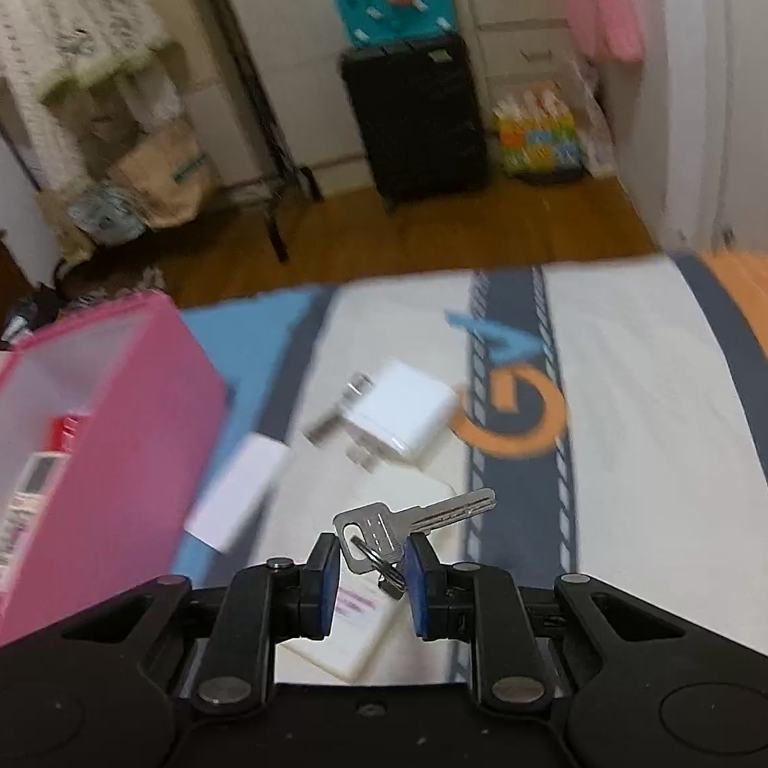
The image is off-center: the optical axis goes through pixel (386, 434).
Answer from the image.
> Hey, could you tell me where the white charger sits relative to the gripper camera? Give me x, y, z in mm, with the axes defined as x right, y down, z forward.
[21, -17, 295]
